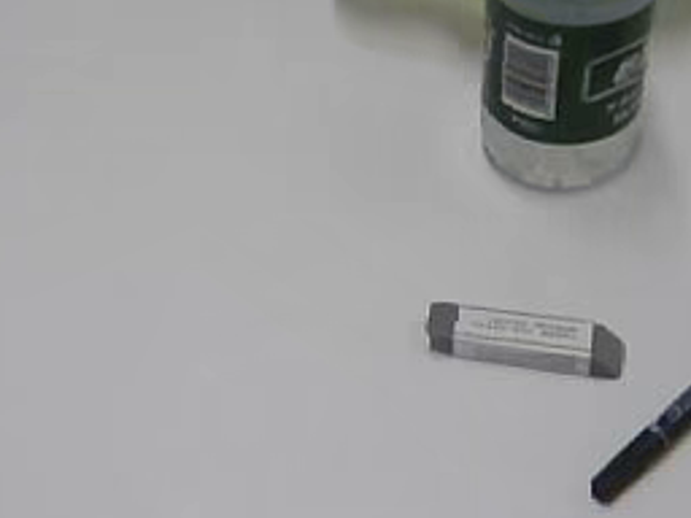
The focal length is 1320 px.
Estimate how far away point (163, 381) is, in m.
0.44
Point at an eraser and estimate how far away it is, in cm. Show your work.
Pixel: (562, 343)
Endpoints: (426, 326), (621, 352)
Span in pixels = √((621 - 426)² + (352 - 326)²) = 197 px
Physical span ≈ 6.5 cm
Depth = focal length · physical span / span in pixels = 1320 · 6.5 / 197 = 43.6 cm
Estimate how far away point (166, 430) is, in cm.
43.0
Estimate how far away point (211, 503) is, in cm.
41.1
